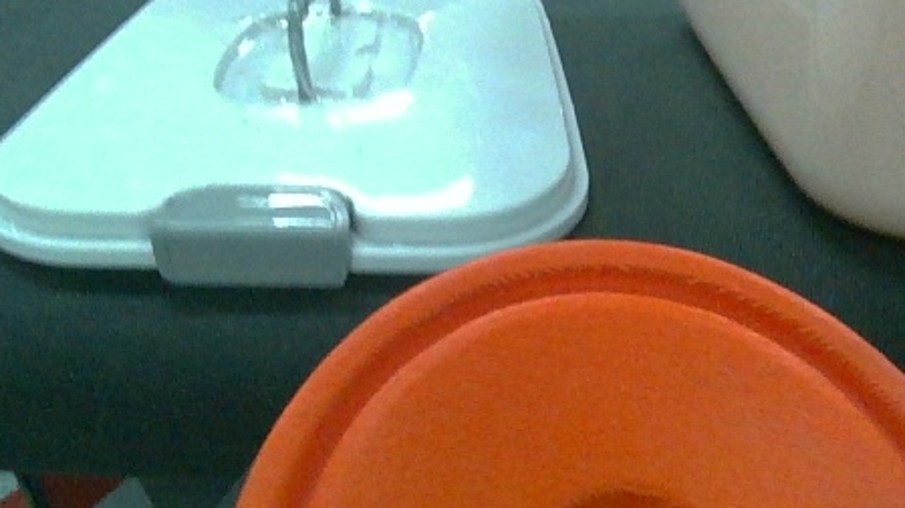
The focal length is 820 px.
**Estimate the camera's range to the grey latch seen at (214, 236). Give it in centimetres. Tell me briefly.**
The distance from the camera to the grey latch seen at (214, 236) is 28 cm.

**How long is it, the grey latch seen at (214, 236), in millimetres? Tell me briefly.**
Judging from the image, the grey latch seen at (214, 236) is about 68 mm long.

